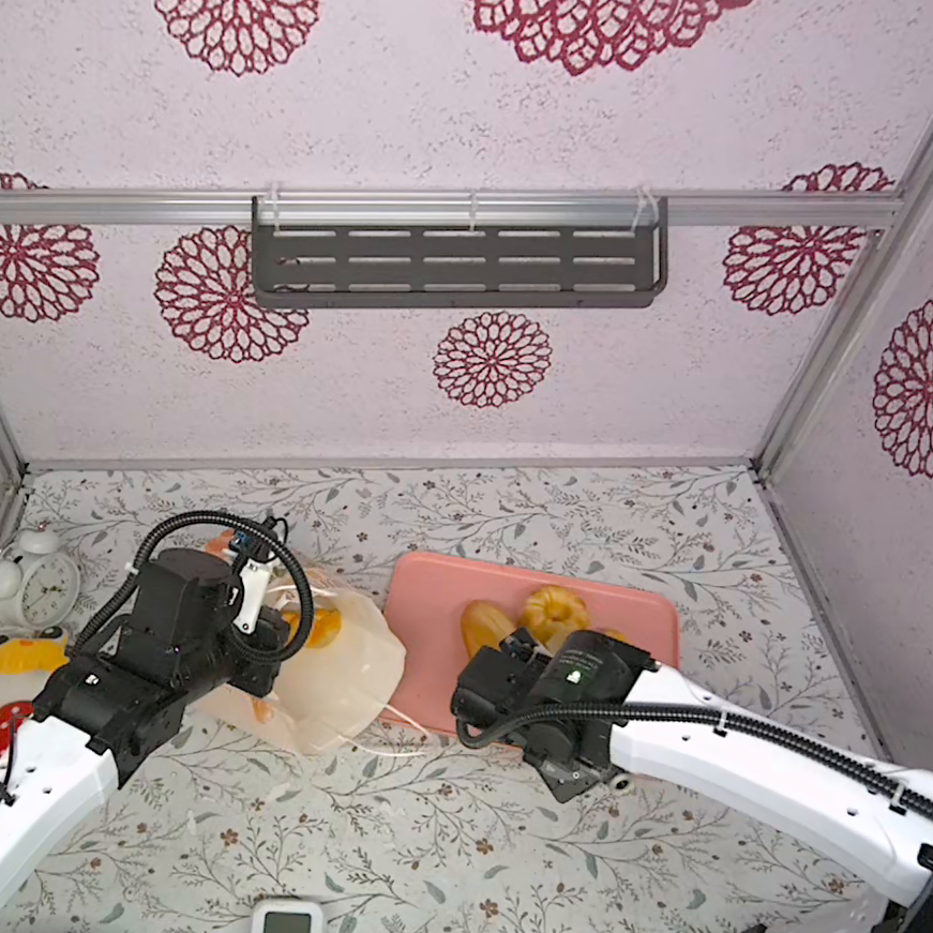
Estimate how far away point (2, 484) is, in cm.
127.2
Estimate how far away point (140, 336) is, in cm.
110.4
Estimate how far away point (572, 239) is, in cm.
96.2
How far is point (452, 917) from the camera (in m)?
0.827
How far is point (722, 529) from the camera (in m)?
1.169
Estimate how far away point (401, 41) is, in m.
0.822
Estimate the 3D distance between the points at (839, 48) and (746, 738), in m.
0.770
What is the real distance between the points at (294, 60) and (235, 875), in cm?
86.6
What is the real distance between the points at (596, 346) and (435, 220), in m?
0.326
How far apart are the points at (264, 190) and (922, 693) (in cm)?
98.8
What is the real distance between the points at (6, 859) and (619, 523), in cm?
94.8
